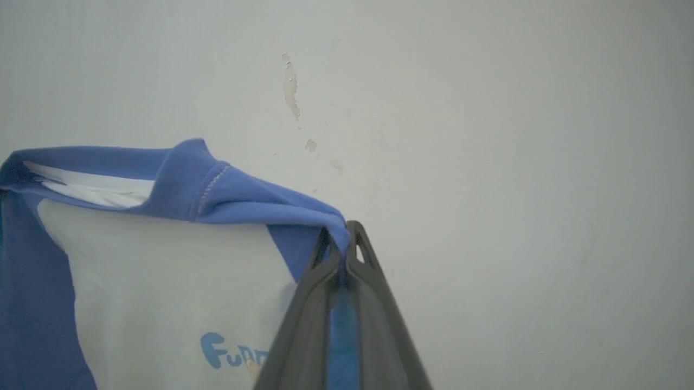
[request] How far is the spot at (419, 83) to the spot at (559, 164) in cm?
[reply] ~17.6cm
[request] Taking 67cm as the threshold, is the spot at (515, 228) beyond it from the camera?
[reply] No
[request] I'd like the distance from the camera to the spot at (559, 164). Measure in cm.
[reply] It's 28.6cm away.
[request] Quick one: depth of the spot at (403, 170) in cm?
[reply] That's 30.1cm.
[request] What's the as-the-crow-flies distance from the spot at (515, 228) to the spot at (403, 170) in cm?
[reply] That's roughly 14.0cm.
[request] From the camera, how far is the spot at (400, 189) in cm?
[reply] Around 30.1cm.
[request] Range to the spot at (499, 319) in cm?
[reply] Roughly 32.1cm.
